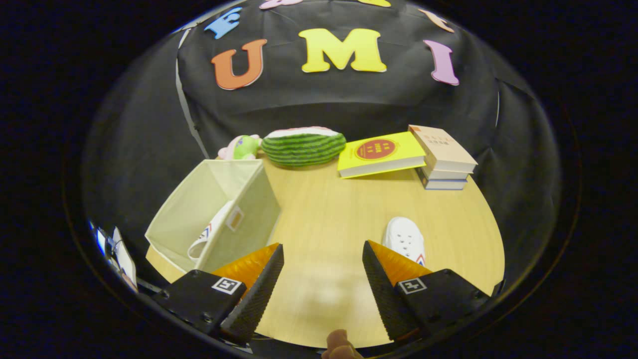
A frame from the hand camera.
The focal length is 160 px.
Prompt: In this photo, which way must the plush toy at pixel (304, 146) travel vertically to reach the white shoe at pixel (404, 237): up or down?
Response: Down.

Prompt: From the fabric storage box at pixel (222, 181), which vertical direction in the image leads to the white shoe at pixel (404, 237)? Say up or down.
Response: Down.

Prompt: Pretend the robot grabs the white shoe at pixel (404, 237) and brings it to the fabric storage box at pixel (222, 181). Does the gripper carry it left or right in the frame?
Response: Left.

